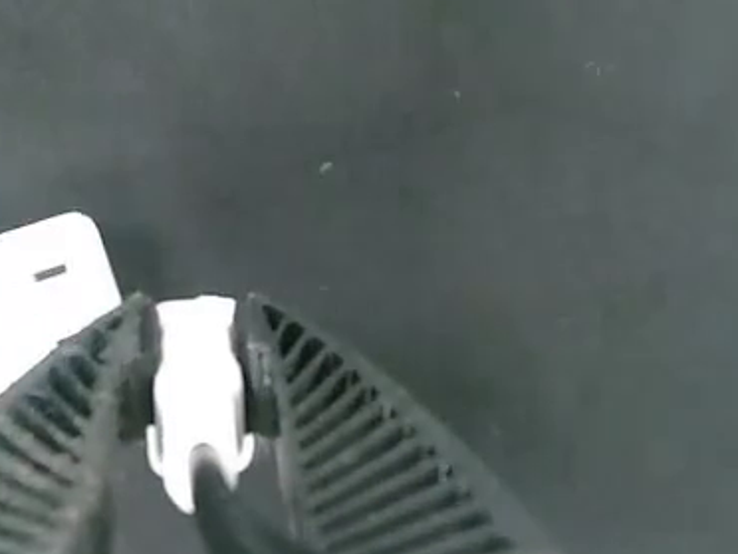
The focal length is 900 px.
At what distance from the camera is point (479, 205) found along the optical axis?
0.681 feet

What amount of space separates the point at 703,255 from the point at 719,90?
4.0 centimetres

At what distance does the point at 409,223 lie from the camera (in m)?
0.202

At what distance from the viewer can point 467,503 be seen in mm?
93

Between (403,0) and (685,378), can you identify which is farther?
(685,378)

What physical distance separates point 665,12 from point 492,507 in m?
0.163

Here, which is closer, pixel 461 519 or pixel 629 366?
pixel 461 519

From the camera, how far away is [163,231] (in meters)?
0.175

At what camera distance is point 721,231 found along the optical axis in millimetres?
228

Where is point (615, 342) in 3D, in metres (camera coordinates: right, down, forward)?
(0.057, 0.015, 0.220)

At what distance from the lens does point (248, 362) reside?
122mm

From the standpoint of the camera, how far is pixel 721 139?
0.743 feet

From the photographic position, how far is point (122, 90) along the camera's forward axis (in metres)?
0.169

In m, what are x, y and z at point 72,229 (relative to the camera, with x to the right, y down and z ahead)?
(-0.056, -0.009, 0.164)

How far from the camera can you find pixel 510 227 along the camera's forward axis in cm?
21.0

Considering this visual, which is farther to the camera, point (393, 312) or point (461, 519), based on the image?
point (393, 312)

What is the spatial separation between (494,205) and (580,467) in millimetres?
64

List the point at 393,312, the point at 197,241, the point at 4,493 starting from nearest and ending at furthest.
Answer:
the point at 4,493, the point at 197,241, the point at 393,312

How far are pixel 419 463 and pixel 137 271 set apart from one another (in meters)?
0.092

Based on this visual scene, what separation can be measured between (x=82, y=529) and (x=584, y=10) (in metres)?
0.171

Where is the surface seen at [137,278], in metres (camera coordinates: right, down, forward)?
(-0.045, 0.001, 0.173)

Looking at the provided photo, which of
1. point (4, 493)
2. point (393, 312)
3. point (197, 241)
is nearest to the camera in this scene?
point (4, 493)

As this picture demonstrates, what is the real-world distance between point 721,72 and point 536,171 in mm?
54
